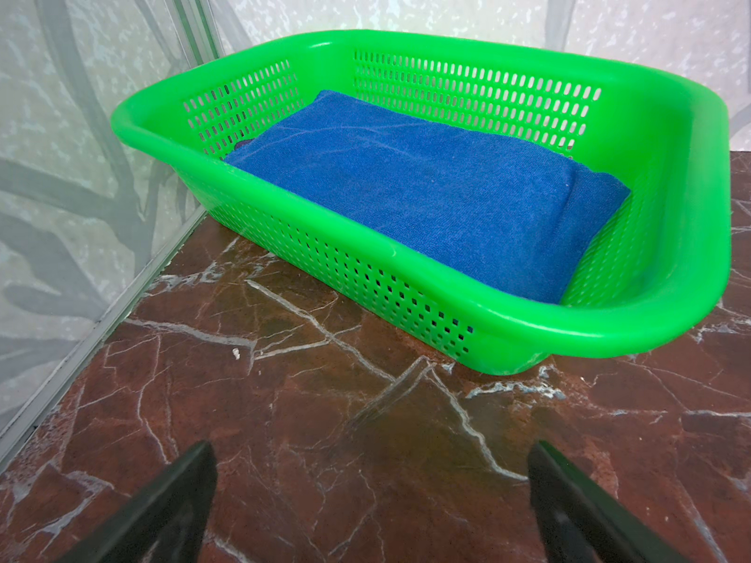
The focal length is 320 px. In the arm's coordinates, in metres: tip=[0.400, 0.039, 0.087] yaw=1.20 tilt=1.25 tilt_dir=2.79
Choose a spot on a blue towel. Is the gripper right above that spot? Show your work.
Blue towel: at (478, 198)
Spot straight below the gripper: (377, 519)
Error right in the image ≈ 0.071 m
Error up in the image ≈ 0.151 m
Image right, in the arm's axes = (cos(yaw), sin(yaw)) = (cos(1.20), sin(1.20)) = (0.362, 0.932)
Image up, in the arm's axes = (-sin(yaw), cos(yaw)) = (-0.932, 0.362)
Move = error right × image right + error up × image up = 0.071 × (0.362, 0.932) + 0.151 × (-0.932, 0.362) = (-0.115, 0.121) m
Goal = tip + move = (0.400, 0.039) + (-0.115, 0.121) = (0.285, 0.160) m
Distance to move = √((-0.115)² + 0.121²) = 0.167 m
Lined up (within 0.02 m)? 0.167 ≥ 0.02, so no
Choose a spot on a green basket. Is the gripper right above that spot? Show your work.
Green basket: at (634, 122)
Spot straight below the gripper: (377, 519)
Error right in the image ≈ 0.198 m
Error up in the image ≈ 0.211 m
Image right, in the arm's axes = (cos(yaw), sin(yaw)) = (cos(1.20), sin(1.20)) = (0.362, 0.932)
Image up, in the arm's axes = (-sin(yaw), cos(yaw)) = (-0.932, 0.362)
Move = error right × image right + error up × image up = 0.198 × (0.362, 0.932) + 0.211 × (-0.932, 0.362) = (-0.125, 0.261) m
Goal = tip + move = (0.400, 0.039) + (-0.125, 0.261) = (0.275, 0.300) m
Distance to move = √((-0.125)² + 0.261²) = 0.289 m
Lined up (within 0.02 m)? 0.289 ≥ 0.02, so no
